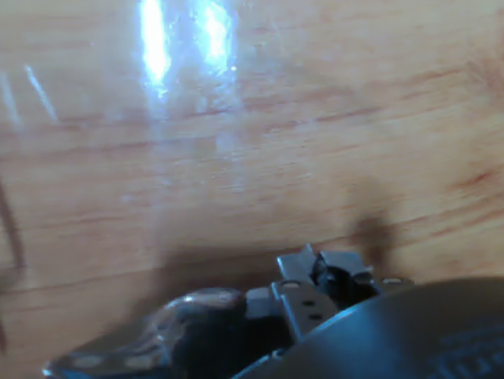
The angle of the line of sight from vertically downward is 11°.
